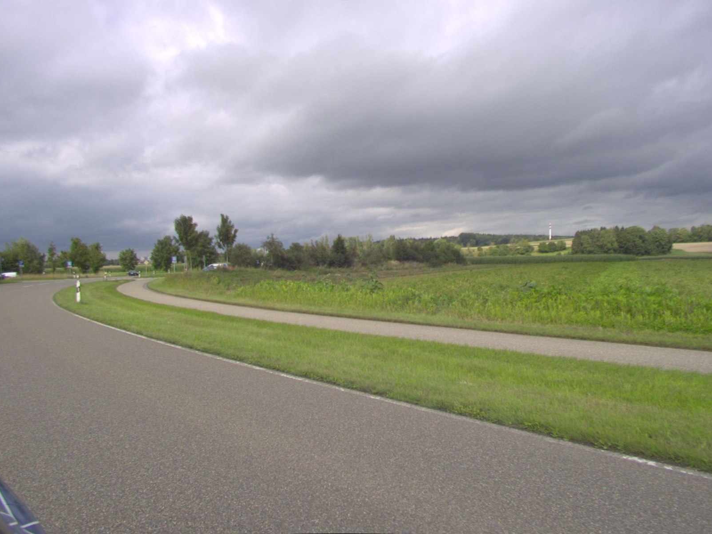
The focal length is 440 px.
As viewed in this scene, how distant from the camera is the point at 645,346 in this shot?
8930mm

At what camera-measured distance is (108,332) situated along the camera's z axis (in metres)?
11.4

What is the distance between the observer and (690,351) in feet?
27.4

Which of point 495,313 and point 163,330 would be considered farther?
point 495,313

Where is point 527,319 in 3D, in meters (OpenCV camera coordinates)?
(4.48, 1.34, 11.73)

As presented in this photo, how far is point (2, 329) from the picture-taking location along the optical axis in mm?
12163

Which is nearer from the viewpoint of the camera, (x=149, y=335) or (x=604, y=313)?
(x=149, y=335)

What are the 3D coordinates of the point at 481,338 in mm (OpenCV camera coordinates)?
(2824, 1576, 10115)

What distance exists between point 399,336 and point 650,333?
17.7 ft

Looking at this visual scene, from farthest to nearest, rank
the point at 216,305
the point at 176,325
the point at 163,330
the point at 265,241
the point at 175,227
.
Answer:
the point at 265,241, the point at 175,227, the point at 216,305, the point at 176,325, the point at 163,330

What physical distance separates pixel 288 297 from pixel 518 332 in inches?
440

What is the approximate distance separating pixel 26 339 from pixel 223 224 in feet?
164

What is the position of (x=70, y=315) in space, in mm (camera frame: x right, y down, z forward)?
(-10832, 1773, 16554)

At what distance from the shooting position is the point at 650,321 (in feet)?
33.0

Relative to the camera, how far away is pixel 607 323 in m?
10.6

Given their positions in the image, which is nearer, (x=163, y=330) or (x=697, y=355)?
(x=697, y=355)

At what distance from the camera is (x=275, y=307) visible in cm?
1846

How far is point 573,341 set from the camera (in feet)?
31.7

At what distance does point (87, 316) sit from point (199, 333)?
6362 millimetres

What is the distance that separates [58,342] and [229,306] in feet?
35.7

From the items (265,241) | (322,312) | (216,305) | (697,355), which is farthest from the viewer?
(265,241)

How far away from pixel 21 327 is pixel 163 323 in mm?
3882

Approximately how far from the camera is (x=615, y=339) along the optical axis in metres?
9.36
